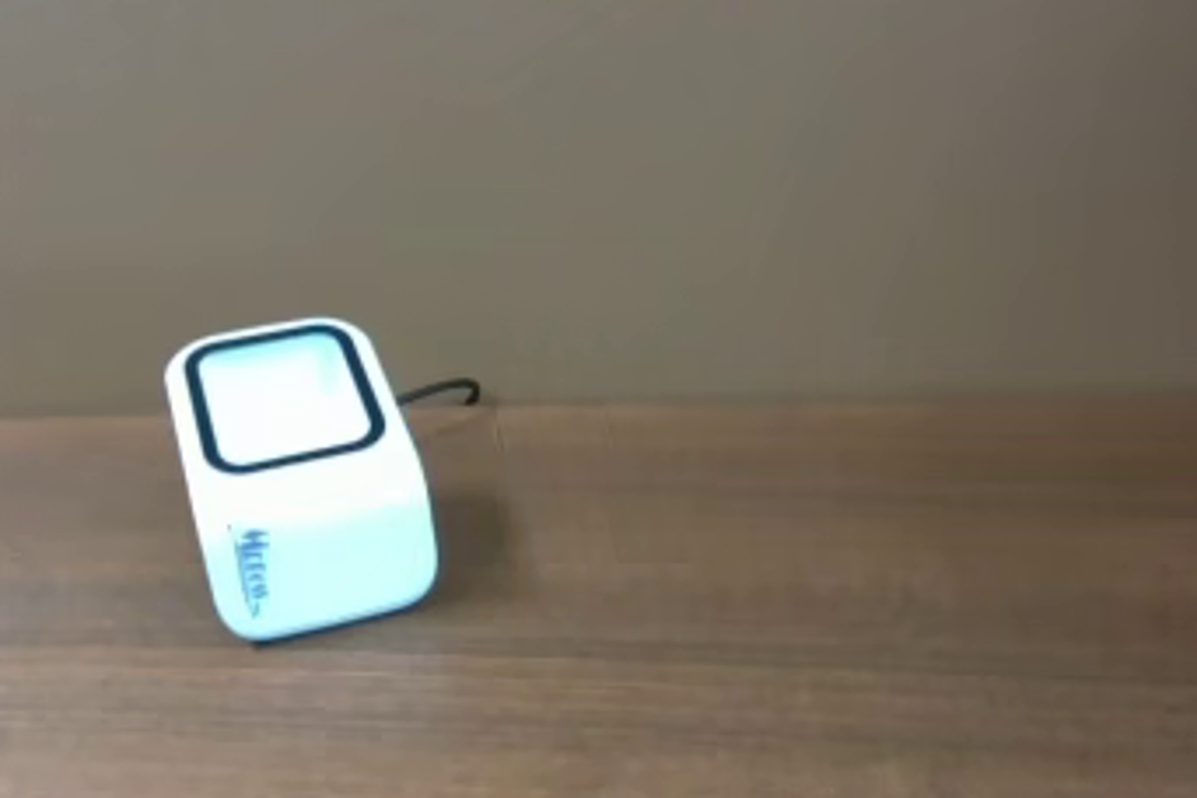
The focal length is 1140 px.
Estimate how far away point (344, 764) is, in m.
0.377
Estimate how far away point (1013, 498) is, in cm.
48.9
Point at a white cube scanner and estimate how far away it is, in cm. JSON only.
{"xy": [302, 470], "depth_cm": 43.2}
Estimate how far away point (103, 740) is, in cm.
40.0
